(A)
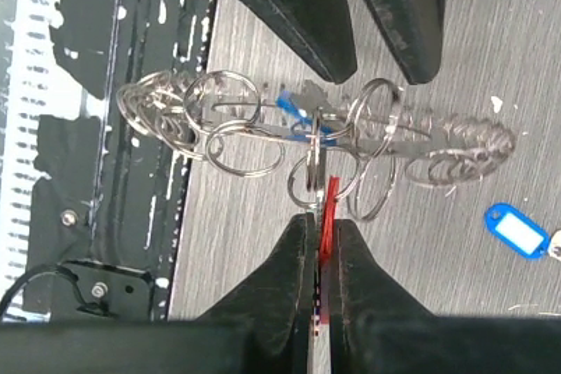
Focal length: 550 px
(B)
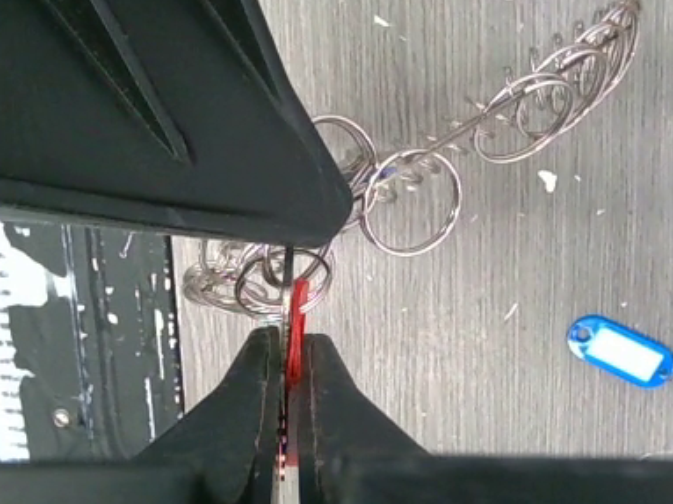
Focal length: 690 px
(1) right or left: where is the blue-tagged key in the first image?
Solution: Right.
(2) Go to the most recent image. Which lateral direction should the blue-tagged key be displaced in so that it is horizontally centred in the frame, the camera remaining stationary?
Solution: Left.
